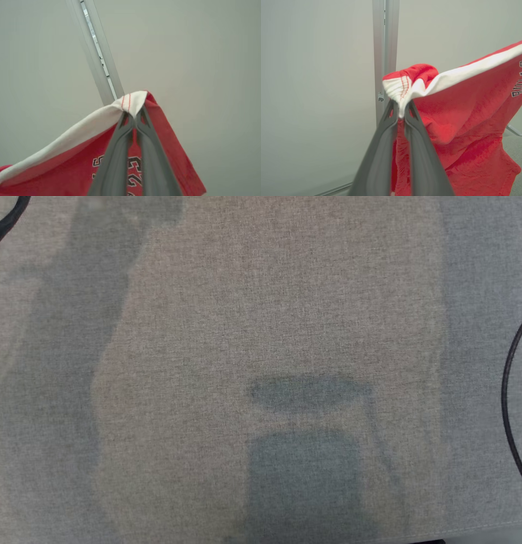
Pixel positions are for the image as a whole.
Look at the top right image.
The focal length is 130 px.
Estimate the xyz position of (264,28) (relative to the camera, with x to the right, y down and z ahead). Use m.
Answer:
(-0.214, -0.116, 0.213)

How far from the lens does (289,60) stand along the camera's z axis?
241 mm

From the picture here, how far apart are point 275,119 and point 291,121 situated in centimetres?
3.1

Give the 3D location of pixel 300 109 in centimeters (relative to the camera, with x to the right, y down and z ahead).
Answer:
(-20.6, 2.6, 30.3)

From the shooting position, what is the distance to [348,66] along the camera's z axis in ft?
1.041

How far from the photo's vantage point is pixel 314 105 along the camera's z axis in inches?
12.41

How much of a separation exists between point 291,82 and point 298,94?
3.1cm

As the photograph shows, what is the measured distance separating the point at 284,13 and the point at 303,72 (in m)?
0.104

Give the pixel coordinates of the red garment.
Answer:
(467, 117)

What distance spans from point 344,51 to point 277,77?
13.8 centimetres

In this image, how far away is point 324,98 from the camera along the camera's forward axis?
12.51 inches

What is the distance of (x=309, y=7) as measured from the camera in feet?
0.752

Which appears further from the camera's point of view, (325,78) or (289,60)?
(325,78)

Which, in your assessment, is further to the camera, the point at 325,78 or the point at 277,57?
the point at 325,78

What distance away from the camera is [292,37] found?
0.231 meters

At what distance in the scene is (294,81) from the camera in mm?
263

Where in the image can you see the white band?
(480,66)

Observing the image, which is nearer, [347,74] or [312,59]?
[312,59]

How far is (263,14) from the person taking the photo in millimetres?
201
